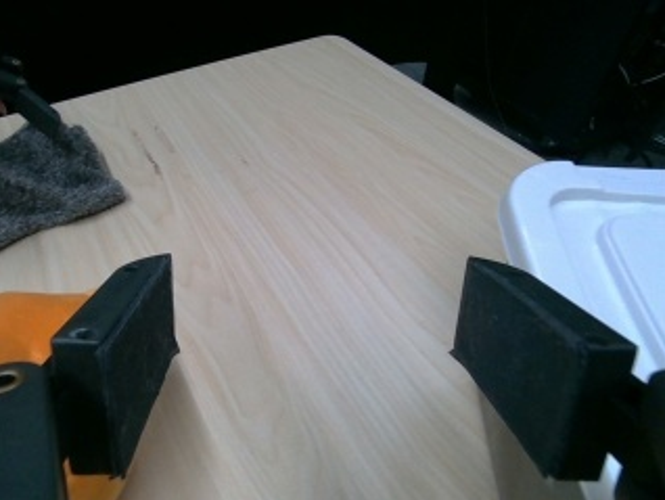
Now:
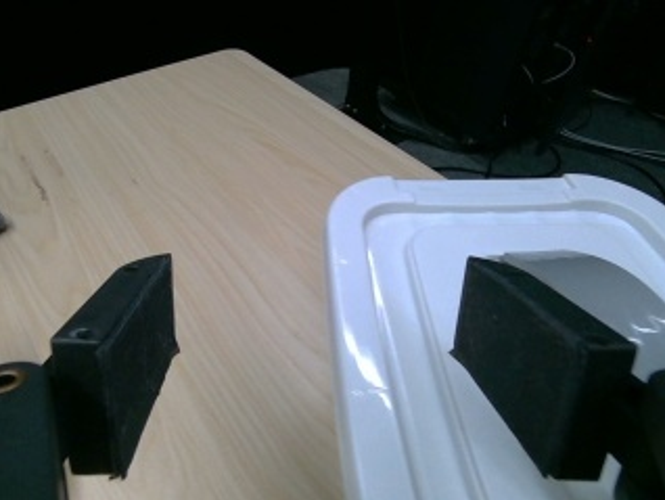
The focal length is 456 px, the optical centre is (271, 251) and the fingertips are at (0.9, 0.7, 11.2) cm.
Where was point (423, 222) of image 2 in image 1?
[611, 211]
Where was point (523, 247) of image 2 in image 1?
out of view
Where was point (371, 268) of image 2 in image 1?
[566, 254]
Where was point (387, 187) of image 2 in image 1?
[569, 172]
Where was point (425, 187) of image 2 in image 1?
[610, 174]
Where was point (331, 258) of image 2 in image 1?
[523, 240]
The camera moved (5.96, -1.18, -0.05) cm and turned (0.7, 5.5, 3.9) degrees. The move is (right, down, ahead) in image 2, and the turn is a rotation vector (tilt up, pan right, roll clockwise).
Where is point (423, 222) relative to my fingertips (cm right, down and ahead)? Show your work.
Match in image 1: (611, 211)
Lens distortion: small
Without the rotation = (611, 211) rotated by (-0.7, -5.5, -3.9) degrees = (544, 199)
Shift in x = 544 - 423 = 121 px
Pixels from centre = 544 - 271 = 273 px
Depth = (focal length * move right - pixels from centre * move ahead) / shift = (456 * 5.96 - 273 * (-0.05)) / 121 = (2717.76 - (-13.65)) / 121 = 2731.41 / 121 = 22.6 cm
Right of the camera = (x - centre x) * depth / focal length = (423 - 271) * 22.6 / 456 = 7.5 cm
Down from the camera = (y - centre y) * depth / focal length = (222 - 251) * 22.6 / 456 = -1.4 cm
Offset = (right, down, depth) - fingertips = (7.5, -1.4, 22.6) - (0.9, 0.7, 11.2) = (6.6, -2.1, 11.4) cm
Between the fingers? no
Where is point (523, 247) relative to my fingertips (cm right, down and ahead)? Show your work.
Match in image 1: out of view, so can't triangulate
Estimated depth ≈ 20.9 cm
Right of the camera = (x - centre x) * depth / focal length = (523 - 271) * 20.9 / 456 = 11.5 cm
Down from the camera = (y - centre y) * depth / focal length = (247 - 251) * 20.9 / 456 = -0.2 cm
Offset = (right, down, depth) - fingertips = (11.5, -0.2, 20.9) - (0.9, 0.7, 11.2) = (10.6, -0.9, 9.7) cm
Between the fingers? no
